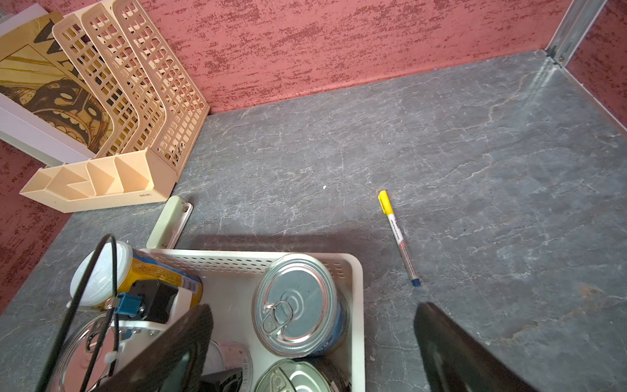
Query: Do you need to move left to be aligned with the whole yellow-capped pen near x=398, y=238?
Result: no
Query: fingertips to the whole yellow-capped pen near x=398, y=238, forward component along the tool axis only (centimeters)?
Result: The whole yellow-capped pen near x=398, y=238 is 19.7 cm ahead.
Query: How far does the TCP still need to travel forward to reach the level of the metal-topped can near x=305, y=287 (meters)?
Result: 0.092 m from the fingertips.
